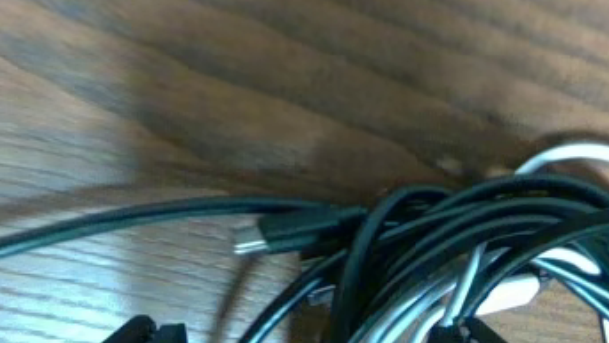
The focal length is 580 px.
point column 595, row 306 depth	15 cm
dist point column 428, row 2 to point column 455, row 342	9 cm
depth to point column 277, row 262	15 cm
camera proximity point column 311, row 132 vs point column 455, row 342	point column 455, row 342
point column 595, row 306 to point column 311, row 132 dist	9 cm
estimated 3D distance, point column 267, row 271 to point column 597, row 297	9 cm
